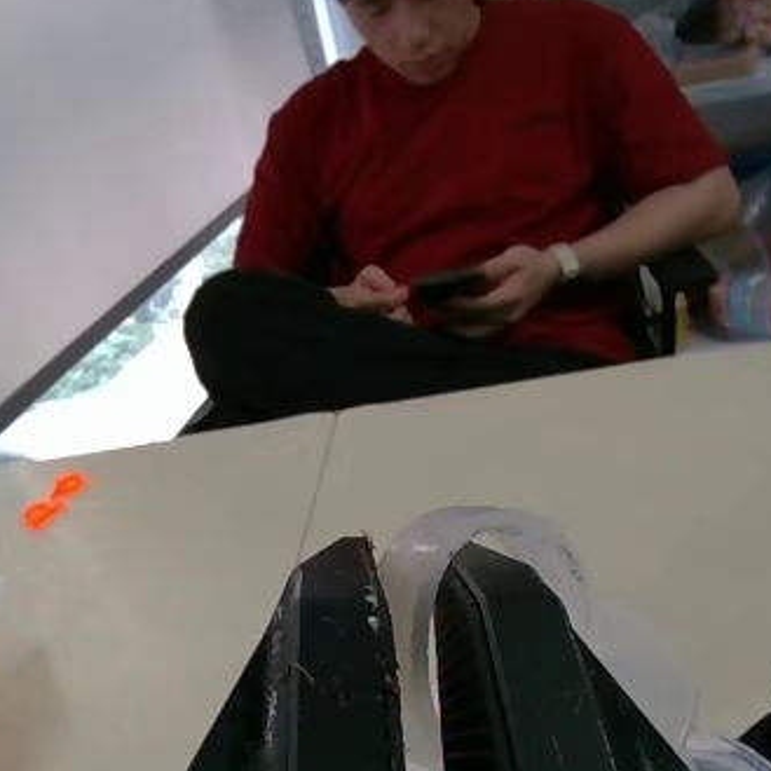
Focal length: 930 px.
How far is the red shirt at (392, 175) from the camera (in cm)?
114.0
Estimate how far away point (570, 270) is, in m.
1.033
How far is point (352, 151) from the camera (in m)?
1.164
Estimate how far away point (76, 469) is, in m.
0.745
